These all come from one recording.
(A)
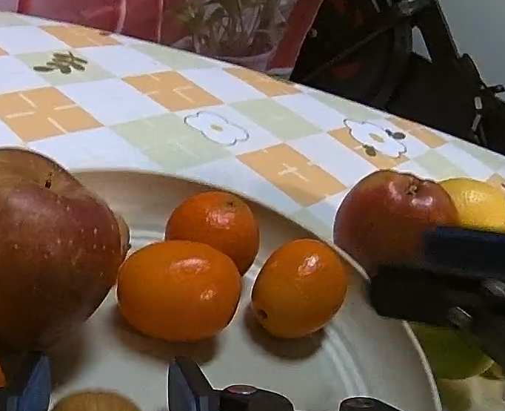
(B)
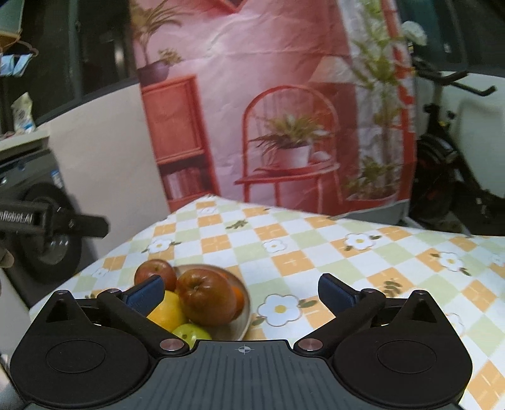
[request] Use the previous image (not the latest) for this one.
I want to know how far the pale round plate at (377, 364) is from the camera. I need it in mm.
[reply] 216
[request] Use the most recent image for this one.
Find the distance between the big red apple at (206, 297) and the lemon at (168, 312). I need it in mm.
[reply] 56
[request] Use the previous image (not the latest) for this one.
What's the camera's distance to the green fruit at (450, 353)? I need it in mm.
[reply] 224
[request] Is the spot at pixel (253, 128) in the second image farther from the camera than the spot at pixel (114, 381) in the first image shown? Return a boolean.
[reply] true
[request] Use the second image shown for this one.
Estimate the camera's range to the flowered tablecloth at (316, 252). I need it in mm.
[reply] 381
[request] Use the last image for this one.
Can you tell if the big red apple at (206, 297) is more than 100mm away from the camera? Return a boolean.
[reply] true
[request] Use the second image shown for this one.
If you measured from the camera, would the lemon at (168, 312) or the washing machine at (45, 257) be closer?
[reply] lemon
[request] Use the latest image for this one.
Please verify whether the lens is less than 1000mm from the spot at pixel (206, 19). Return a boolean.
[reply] true
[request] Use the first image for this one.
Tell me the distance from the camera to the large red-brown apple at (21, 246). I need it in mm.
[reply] 140
